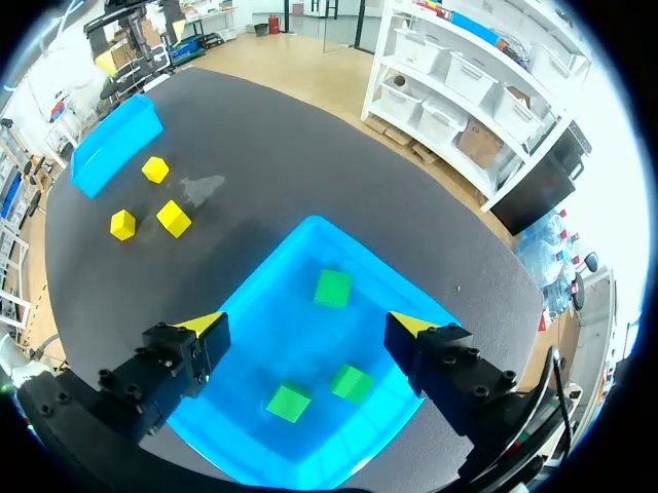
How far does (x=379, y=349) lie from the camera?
0.197 meters

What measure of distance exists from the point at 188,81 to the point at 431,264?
2.383 feet

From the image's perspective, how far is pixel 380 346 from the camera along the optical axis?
198 millimetres

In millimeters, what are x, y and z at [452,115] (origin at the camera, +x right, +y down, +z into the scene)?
(815, -745, 949)

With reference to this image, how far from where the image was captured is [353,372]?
158 millimetres

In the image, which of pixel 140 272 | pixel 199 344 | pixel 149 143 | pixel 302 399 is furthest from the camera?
pixel 149 143

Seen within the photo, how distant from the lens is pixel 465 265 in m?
0.239

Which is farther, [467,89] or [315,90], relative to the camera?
[315,90]

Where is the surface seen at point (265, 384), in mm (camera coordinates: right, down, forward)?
(-51, 146, 179)

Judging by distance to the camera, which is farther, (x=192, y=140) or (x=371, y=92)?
(x=371, y=92)

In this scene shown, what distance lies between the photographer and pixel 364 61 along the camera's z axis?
1.949 meters

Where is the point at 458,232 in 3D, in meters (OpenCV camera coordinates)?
(0.198, -0.010, 0.258)

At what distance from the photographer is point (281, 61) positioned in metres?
1.816

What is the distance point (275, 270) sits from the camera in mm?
174

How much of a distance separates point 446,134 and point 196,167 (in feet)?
4.478

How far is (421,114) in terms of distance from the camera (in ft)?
3.808

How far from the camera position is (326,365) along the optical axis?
0.191m

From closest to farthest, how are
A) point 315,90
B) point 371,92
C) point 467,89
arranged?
point 467,89
point 371,92
point 315,90

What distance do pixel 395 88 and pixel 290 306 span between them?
140.5 cm

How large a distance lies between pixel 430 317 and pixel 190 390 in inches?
7.15

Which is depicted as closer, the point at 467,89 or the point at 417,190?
the point at 417,190

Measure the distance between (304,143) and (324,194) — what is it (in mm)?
102

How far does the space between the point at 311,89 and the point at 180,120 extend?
5.317 feet
